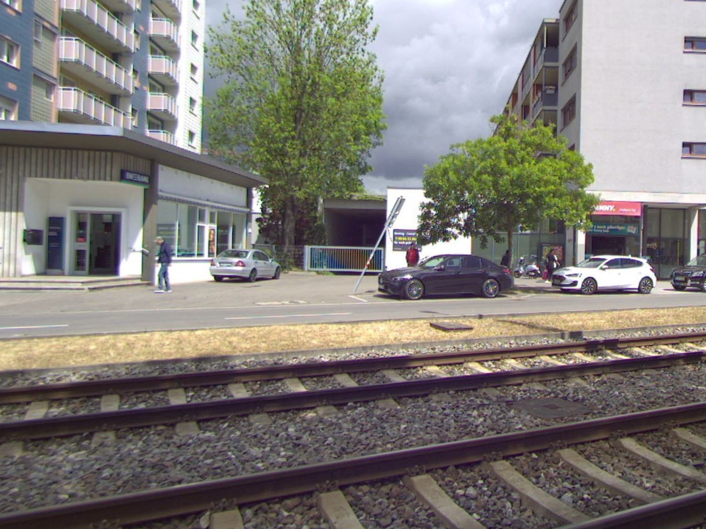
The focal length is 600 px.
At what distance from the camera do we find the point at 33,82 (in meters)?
35.0

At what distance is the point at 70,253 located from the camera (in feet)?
75.6

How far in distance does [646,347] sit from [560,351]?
1.29m

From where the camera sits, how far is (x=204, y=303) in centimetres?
1624

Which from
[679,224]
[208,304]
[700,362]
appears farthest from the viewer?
[679,224]

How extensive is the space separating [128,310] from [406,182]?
2313 cm

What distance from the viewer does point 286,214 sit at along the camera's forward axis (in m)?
37.9

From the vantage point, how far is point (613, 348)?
358 inches

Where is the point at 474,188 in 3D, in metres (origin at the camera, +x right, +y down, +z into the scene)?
(4.18, -2.49, 20.11)

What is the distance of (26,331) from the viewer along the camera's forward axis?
10110 millimetres

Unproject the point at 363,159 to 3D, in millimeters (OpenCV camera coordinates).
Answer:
(1140, -9714, 57884)

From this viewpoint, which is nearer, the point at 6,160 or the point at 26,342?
the point at 26,342

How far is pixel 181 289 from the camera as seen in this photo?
18947 millimetres

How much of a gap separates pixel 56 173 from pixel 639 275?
71.2 ft

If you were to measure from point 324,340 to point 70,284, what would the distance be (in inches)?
530

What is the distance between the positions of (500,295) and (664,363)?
35.8ft

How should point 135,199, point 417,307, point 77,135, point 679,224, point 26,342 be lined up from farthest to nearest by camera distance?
point 679,224 → point 135,199 → point 77,135 → point 417,307 → point 26,342

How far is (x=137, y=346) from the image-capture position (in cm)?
844

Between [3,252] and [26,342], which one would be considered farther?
[3,252]

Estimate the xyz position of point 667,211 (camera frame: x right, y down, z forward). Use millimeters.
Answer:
(19521, -3133, 34709)

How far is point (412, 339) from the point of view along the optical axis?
921 centimetres

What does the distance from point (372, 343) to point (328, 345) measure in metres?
0.63

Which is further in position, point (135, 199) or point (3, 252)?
point (135, 199)
